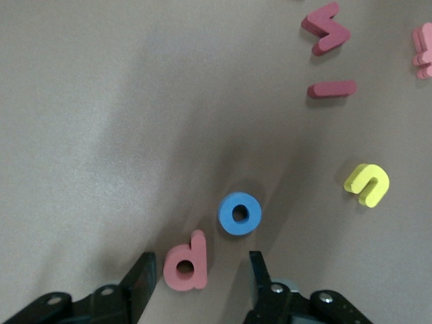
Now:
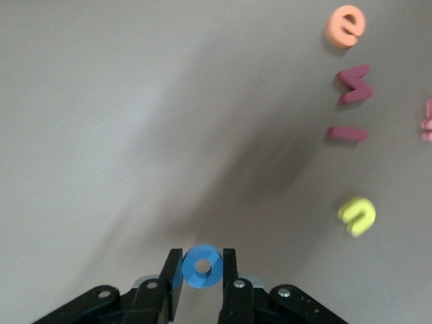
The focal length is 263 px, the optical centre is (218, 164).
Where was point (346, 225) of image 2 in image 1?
[357, 195]
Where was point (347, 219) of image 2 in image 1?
[357, 190]
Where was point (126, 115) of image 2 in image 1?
[57, 127]
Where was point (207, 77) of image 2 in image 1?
[147, 58]
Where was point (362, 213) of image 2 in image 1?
[373, 180]
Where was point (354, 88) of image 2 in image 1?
[327, 33]
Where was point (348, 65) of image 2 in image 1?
[313, 9]
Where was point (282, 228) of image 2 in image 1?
[283, 220]
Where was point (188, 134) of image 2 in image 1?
[141, 133]
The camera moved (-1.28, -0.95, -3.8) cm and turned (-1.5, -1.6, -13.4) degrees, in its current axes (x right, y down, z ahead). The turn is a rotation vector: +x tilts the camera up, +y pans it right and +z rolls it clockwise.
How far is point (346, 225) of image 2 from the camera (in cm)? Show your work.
Match in image 1: (357, 195)
Lens distortion: small
Without the rotation = (357, 195) rotated by (1.5, 1.6, 13.4) degrees = (355, 221)
Disparity in x = 355 - 346 = 9 px, too small to triangulate
Depth: about 21.0 cm
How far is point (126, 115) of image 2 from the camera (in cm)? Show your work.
Match in image 1: (57, 127)
Lens distortion: small
Without the rotation = (57, 127) rotated by (1.5, 1.6, 13.4) degrees = (79, 85)
Disparity in x = 79 - 126 = -47 px
Pixels from centre = 79 - 218 = -139 px
Depth = (focal length * move right - pixels from centre * move ahead) / disparity = (263 * (-1.28) - (-139) * (-3.8)) / (-47) = (-336.64 - 528.2) / (-47) = -864.84 / (-47) = 18.4 cm
